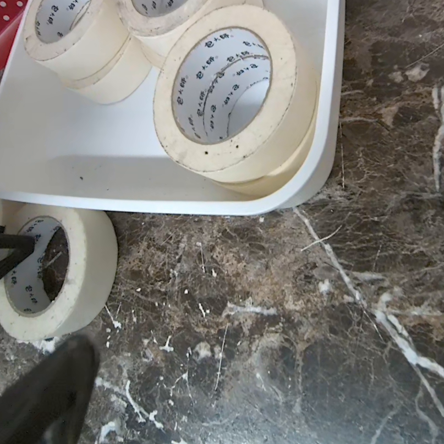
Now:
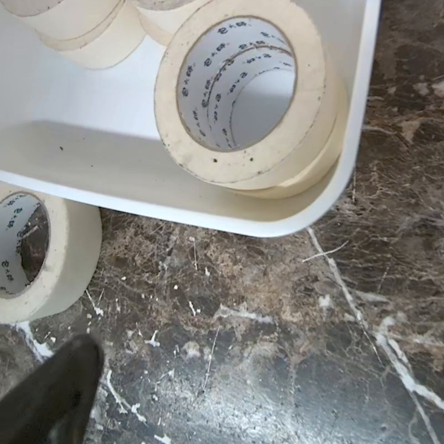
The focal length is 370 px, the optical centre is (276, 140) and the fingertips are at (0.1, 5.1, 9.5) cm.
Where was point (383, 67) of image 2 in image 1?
[360, 64]
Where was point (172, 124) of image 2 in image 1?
[169, 127]
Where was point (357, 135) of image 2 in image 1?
[331, 112]
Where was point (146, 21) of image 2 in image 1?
[147, 50]
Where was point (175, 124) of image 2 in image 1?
[171, 128]
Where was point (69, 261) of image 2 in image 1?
[89, 272]
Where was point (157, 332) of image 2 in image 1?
[170, 337]
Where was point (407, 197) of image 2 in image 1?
[392, 177]
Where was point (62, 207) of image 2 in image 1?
[79, 222]
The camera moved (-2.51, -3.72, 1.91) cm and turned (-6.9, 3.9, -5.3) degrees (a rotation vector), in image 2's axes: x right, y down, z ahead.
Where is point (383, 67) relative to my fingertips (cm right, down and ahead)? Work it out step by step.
Same point in image 1: (360, 64)
Lens distortion: small
Without the rotation = (360, 64) rotated by (6.9, -3.9, 5.3) degrees = (345, 25)
Disparity in y = 25 − 67 = -42 px
Pixels from centre = 25 − 140 = -115 px
Depth = (focal length × move down − pixels from centre × move ahead) ÷ disparity = (370 × (-3.72) − (-115) × 1.91) ÷ (-42) = (-1376.4 − (-219.65)) ÷ (-42) = -1156.75 ÷ (-42) = 27.5 cm
Right of the camera ≈ 8.0 cm
Down from the camera ≈ -5.0 cm
Offset = (right, down, depth) − fingertips = (8.0, -5.0, 27.5) − (0.1, 5.1, 9.5) = (7.9, -10.1, 18.0) cm
If I closed now, would that point be between the fingertips? no
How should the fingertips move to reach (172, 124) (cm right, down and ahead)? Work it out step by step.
Same point in image 1: (169, 127)
Lens distortion: small
Without the rotation = (169, 127) rotated by (6.9, -3.9, 5.3) degrees = (143, 70)
Disparity in y = 70 − 124 = -54 px
Pixels from centre = 70 − 140 = -70 px
Depth = (focal length × move down − pixels from centre × move ahead) ÷ disparity = (370 × (-3.72) − (-70) × 1.91) ÷ (-54) = (-1376.4 − (-133.7)) ÷ (-54) = -1242.7 ÷ (-54) = 23.0 cm
Right of the camera = (x − centre x) × depth ÷ focal length = (172 − 276) × 23.0 ÷ 370 = -6.5 cm
Down from the camera = (y − centre y) × depth ÷ focal length = (124 − 140) × 23.0 ÷ 370 = -1.0 cm
Offset = (right, down, depth) − fingertips = (-6.5, -1.0, 23.0) − (0.1, 5.1, 9.5) = (-6.6, -6.1, 13.5) cm
If I closed now, would that point be between the fingertips? no
